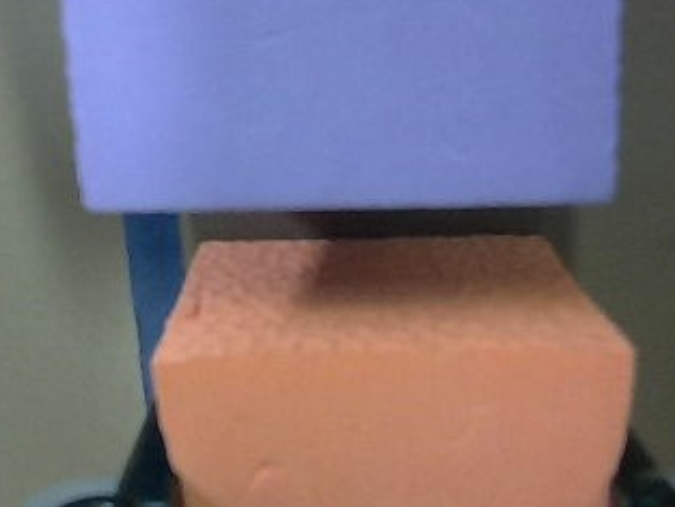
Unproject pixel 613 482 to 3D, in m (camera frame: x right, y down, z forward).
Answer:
(0.033, 0.027, 0.124)

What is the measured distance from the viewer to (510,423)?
0.405 ft

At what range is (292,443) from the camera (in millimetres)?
124

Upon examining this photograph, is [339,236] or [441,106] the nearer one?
[441,106]

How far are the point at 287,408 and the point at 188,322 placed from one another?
1.9cm

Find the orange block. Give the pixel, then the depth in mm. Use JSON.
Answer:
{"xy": [397, 480], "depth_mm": 125}

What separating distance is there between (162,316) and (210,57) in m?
0.085

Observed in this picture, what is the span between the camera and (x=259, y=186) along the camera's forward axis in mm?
110

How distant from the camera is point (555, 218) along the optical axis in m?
0.174

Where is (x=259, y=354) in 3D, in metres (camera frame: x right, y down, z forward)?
(-0.009, 0.012, 0.122)

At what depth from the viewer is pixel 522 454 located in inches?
4.92

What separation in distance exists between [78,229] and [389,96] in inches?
3.48

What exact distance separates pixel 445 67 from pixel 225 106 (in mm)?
24

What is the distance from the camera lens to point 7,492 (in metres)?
0.194

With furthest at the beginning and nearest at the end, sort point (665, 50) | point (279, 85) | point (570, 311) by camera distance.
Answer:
point (665, 50), point (570, 311), point (279, 85)

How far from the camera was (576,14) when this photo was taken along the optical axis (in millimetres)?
105

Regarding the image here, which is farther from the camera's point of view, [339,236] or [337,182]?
[339,236]

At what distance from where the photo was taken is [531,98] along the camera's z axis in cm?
10.7
